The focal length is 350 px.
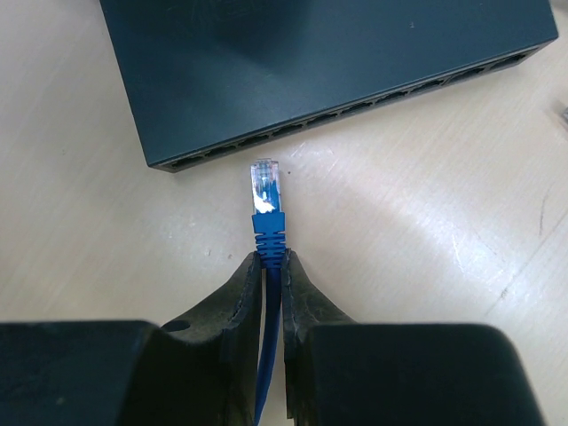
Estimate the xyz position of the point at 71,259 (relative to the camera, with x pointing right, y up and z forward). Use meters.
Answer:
(-0.100, -0.021, 0.163)

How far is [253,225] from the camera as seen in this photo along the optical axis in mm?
158

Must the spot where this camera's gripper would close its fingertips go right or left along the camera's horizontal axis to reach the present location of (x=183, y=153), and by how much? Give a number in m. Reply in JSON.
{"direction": "left", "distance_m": 0.035}

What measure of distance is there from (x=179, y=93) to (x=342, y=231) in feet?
0.289

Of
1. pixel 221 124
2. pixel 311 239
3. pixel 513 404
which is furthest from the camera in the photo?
pixel 311 239

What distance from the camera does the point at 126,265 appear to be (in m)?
0.161

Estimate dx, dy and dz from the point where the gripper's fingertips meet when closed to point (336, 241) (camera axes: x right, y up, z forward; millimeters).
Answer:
(28, 8, 7)

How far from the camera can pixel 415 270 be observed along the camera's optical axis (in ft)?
0.505

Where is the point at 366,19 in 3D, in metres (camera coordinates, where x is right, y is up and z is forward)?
(0.031, 0.074, 0.132)

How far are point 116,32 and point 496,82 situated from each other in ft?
0.529

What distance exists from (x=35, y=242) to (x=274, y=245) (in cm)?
11.5

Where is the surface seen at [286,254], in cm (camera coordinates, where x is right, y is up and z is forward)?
(0.0, -1.5, 14.0)

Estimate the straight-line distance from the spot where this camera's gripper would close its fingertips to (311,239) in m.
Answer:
0.020

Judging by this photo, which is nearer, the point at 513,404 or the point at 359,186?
the point at 513,404

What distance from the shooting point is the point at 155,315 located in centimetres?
16.1

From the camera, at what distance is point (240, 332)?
0.241 ft

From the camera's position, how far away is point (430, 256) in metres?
0.153

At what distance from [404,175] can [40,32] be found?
0.597ft

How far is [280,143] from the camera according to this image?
157mm

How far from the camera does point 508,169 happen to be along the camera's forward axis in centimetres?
15.2

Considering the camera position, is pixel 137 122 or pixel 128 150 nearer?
pixel 137 122

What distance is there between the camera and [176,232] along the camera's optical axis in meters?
0.160

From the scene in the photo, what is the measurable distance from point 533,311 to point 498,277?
0.021 m

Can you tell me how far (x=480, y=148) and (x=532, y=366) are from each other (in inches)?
3.85

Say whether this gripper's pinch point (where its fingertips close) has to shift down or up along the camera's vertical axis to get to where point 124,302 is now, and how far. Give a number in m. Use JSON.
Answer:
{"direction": "down", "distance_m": 0.021}

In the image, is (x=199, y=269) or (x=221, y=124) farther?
(x=199, y=269)

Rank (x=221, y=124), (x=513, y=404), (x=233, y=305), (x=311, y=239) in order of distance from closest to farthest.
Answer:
(x=513, y=404), (x=233, y=305), (x=221, y=124), (x=311, y=239)
